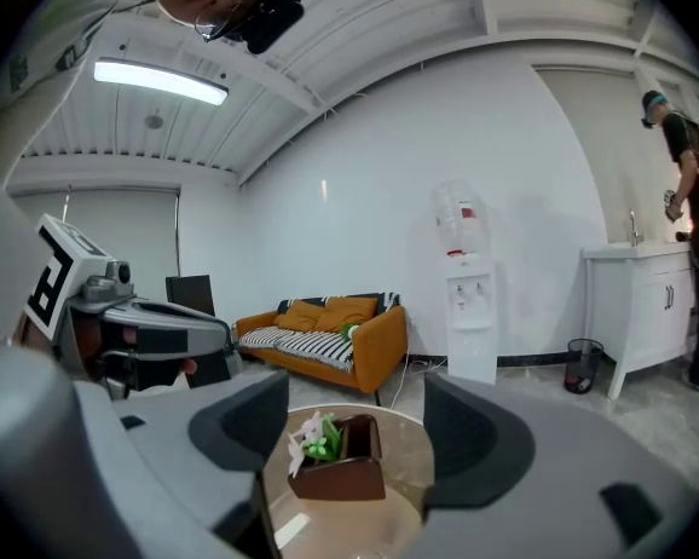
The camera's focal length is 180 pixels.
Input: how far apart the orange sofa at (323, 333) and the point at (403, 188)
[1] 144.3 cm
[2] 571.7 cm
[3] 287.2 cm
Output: 1
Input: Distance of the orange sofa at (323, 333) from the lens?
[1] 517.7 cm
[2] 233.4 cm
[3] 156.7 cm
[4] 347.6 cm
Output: 3
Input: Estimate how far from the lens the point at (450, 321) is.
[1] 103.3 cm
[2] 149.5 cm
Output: 1
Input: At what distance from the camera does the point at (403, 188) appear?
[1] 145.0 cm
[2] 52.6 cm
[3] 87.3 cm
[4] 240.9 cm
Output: 1
